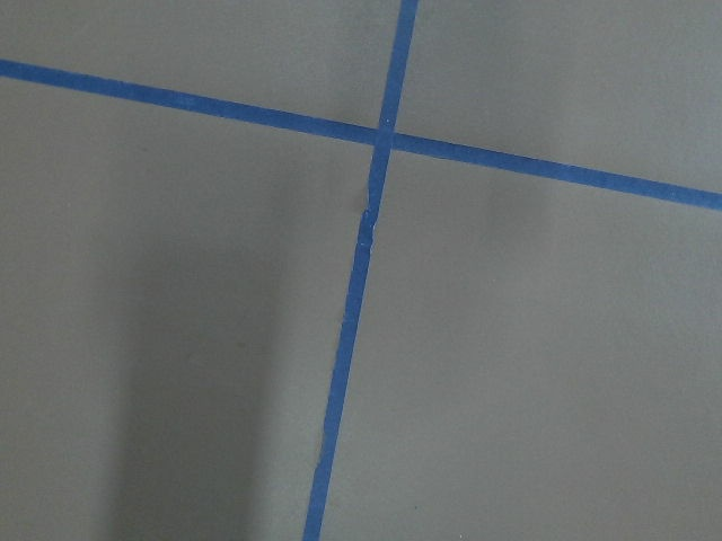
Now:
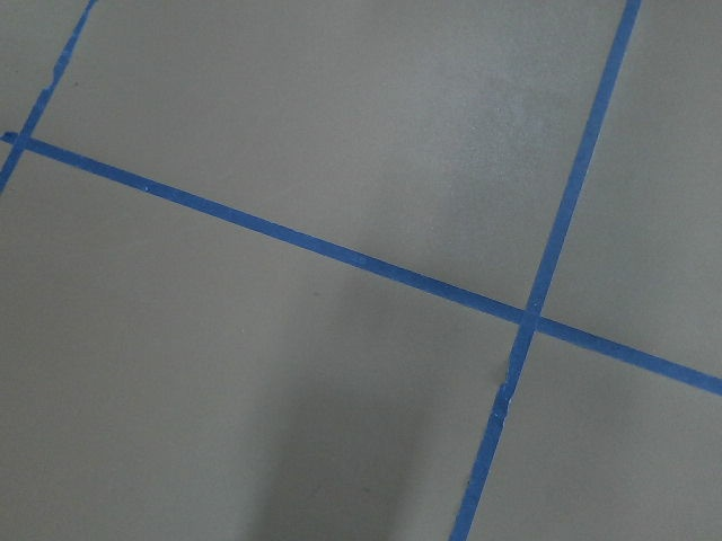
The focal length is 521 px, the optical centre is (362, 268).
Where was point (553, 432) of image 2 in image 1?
[421, 250]
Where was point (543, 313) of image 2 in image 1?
[397, 129]
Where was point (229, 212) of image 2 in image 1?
[18, 68]
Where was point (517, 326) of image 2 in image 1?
[371, 147]
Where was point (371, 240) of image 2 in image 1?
[196, 76]
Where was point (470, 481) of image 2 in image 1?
[345, 315]
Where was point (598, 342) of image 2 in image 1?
[456, 150]
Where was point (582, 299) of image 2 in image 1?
[436, 106]
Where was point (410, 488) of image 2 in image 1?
[285, 334]
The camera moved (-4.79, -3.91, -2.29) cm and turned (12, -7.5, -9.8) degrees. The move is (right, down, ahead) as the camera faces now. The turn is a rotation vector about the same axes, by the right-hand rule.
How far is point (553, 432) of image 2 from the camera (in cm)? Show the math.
In image 1: (421, 250)
Lens distortion: small
Corrected for the turn = (421, 250) rotated by (-12, 7.5, 9.8) degrees = (486, 377)
Shift in x = 486 − 553 = -67 px
Pixels from centre = 486 − 362 = 124 px
Depth = (focal length × move right − pixels from centre × move ahead) ÷ shift = (521 × (-4.79) − 124 × (-2.29)) ÷ (-67) = (-2495.59 − (-283.96)) ÷ (-67) = -2211.63 ÷ (-67) = 33.0 cm
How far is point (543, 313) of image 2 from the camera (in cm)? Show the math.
In image 1: (397, 129)
Lens distortion: small
Corrected for the turn = (397, 129) rotated by (-12, 7.5, 9.8) degrees = (478, 253)
Shift in x = 478 − 543 = -65 px
Pixels from centre = 478 − 362 = 116 px
Depth = (focal length × move right − pixels from centre × move ahead) ÷ shift = (521 × (-4.79) − 116 × (-2.29)) ÷ (-65) = (-2495.59 − (-265.64)) ÷ (-65) = -2229.95 ÷ (-65) = 34.3 cm
